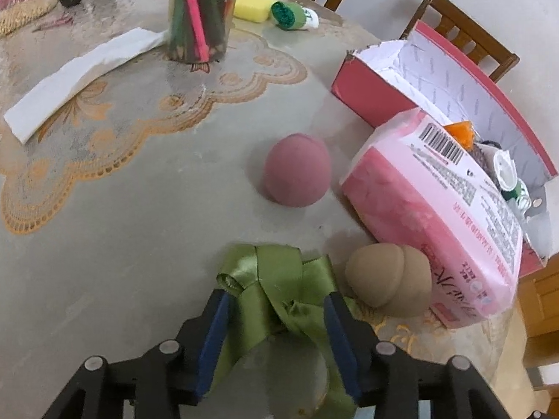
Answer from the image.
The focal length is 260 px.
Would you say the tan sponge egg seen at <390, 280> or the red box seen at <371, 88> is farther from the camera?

The red box.

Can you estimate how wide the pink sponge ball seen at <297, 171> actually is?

Approximately 3.7cm.

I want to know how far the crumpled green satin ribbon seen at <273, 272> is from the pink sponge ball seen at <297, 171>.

Approximately 5.3cm.

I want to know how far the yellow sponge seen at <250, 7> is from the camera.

Approximately 24.6cm.

